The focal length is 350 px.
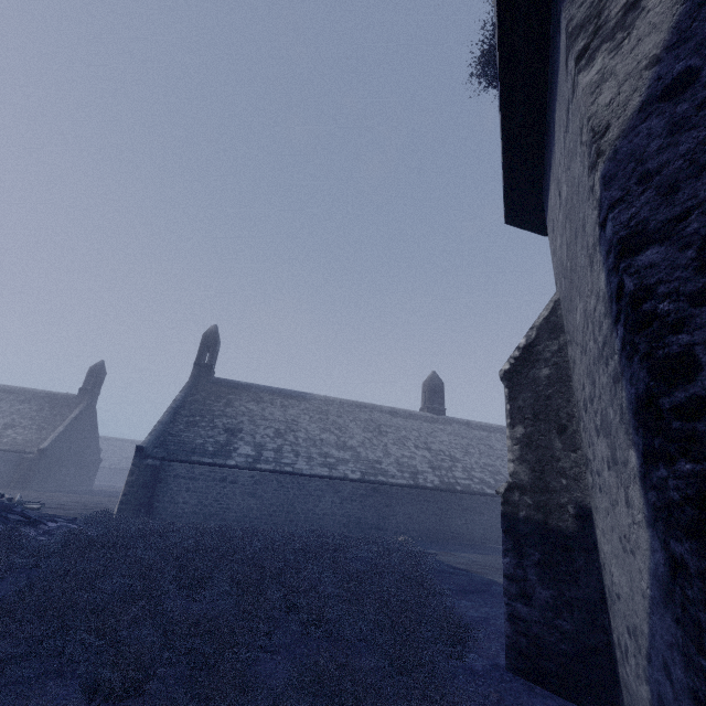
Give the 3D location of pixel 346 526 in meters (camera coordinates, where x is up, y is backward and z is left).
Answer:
(-9.46, -19.22, 0.33)

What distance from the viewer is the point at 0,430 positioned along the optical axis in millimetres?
30234

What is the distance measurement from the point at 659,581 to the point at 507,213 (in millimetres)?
6234

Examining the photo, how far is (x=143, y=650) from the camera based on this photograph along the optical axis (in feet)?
11.6

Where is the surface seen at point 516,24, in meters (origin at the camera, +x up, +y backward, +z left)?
(3.80, -4.09, -1.90)

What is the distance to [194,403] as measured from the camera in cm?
2248

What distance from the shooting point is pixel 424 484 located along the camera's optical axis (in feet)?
69.4

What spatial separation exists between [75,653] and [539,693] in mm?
5129

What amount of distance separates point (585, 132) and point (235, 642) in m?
6.34

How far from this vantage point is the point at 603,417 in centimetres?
328

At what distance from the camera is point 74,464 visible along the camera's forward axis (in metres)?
35.8

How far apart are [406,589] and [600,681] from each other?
334 cm

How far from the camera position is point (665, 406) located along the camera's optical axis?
1.98 metres

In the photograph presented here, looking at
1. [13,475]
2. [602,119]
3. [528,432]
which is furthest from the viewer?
[13,475]

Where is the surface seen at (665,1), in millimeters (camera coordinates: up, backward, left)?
(2457, -2469, -2187)

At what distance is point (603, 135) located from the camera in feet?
9.06

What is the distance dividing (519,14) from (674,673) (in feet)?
19.9

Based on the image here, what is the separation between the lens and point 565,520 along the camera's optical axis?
4.53 meters

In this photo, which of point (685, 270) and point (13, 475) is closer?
point (685, 270)

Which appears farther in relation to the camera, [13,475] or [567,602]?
[13,475]

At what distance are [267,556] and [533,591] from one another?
622 cm

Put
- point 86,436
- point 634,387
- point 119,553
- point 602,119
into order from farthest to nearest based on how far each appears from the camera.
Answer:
point 86,436 → point 119,553 → point 602,119 → point 634,387

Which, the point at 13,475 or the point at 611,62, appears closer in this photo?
the point at 611,62
